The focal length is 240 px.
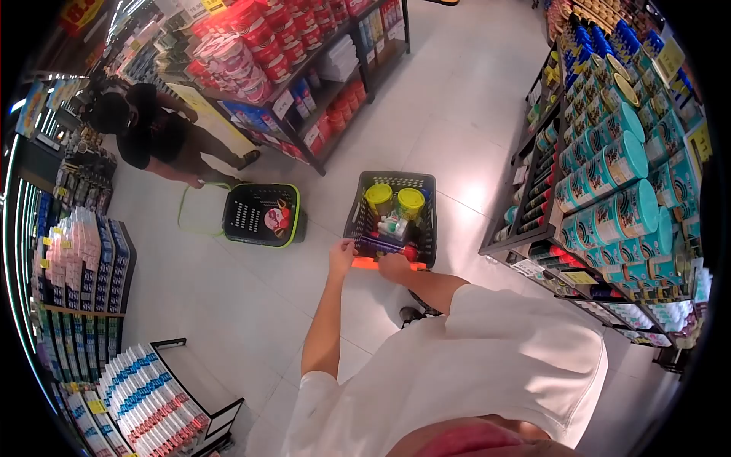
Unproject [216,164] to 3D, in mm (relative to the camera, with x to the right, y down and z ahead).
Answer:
(-1082, -387, 1531)

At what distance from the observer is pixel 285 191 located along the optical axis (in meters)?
1.380

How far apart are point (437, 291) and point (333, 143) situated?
1.408m

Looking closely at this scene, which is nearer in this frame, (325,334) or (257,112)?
(325,334)

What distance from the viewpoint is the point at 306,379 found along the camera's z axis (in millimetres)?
350

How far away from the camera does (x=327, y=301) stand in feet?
1.703

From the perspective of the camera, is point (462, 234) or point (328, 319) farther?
point (462, 234)

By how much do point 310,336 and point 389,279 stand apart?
277 millimetres

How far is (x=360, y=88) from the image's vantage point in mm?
1587

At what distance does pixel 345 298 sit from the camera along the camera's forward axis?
1.495 m

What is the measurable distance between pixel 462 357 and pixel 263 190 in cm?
143.9

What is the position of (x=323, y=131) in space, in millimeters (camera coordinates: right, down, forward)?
(-254, -594, 1590)

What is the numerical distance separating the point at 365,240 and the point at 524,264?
858 mm

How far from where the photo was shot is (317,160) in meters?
1.555

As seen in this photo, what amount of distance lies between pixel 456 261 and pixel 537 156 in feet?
2.724

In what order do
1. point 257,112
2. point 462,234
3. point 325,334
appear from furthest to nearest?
1. point 462,234
2. point 257,112
3. point 325,334

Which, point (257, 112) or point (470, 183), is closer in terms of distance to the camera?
point (257, 112)

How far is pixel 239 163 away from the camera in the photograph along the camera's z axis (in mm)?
1823

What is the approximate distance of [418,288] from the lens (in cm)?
53.8

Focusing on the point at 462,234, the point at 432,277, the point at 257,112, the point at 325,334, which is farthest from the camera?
the point at 462,234

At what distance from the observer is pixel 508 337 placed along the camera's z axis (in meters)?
0.199

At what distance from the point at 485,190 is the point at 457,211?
10.43 inches

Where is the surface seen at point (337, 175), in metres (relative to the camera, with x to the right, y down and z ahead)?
(-0.165, -0.311, 1.835)
